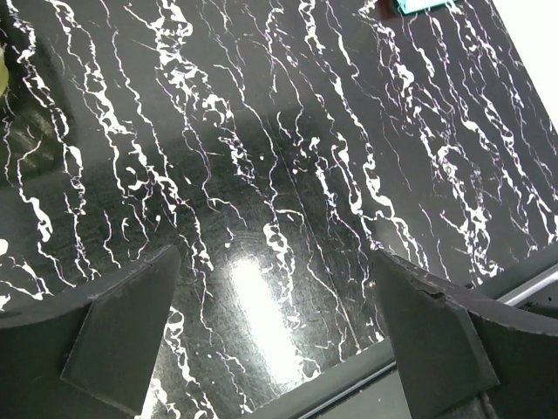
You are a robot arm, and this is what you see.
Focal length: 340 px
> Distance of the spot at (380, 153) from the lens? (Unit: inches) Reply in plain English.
The spot at (380, 153) sits 20.1 in from the camera.
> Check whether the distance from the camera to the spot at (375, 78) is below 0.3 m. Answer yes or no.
No
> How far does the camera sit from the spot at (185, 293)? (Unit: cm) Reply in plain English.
The distance between the lens and the spot at (185, 293) is 40.6 cm.
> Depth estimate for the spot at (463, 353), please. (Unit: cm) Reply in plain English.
Relative to the camera, the spot at (463, 353) sits at a depth of 7.9 cm.
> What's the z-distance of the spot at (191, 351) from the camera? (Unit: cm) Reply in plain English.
The spot at (191, 351) lies at roughly 39.7 cm from the camera.
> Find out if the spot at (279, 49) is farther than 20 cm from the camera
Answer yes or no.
Yes
